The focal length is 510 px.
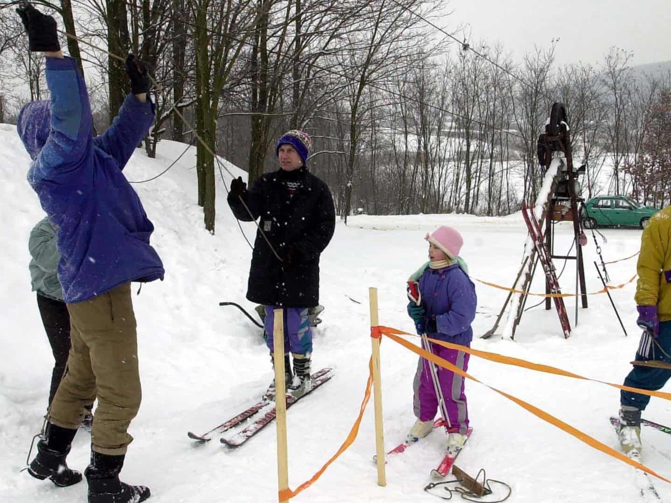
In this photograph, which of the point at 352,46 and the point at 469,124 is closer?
the point at 352,46

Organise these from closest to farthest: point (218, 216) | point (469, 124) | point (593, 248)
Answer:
point (218, 216)
point (593, 248)
point (469, 124)

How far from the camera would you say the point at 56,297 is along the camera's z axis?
3.24 meters

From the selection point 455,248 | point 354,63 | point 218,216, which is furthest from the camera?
point 354,63

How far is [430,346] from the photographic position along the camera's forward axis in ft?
11.0

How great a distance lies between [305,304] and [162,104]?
415 inches

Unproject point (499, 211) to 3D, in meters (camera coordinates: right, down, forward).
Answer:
(11.32, -2.79, 34.95)

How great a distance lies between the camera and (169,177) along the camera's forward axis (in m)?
10.1

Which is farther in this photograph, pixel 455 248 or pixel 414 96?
pixel 414 96

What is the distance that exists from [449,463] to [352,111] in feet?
57.3

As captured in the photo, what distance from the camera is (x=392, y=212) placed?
40.7 meters

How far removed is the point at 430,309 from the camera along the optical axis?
10.9ft

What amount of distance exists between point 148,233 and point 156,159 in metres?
8.60

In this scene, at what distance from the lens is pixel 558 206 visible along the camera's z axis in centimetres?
711

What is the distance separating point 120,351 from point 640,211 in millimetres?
21620

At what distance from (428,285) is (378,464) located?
114 centimetres

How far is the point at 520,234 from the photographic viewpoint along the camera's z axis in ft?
49.4

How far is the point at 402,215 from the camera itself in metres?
30.2

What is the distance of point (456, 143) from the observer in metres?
36.7

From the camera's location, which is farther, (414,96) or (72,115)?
(414,96)

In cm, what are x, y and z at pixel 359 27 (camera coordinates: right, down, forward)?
(60, -559, 1279)

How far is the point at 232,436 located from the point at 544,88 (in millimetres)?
33304

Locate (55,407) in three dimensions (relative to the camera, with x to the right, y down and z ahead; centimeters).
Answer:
(-147, 82, 278)
